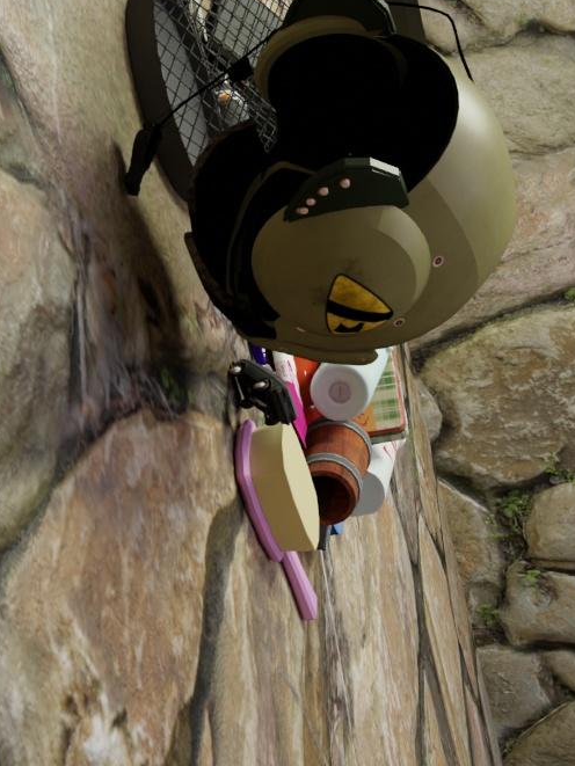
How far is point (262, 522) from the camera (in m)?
0.949
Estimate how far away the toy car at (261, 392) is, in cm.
92.8
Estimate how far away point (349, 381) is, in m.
1.173
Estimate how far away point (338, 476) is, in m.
1.091
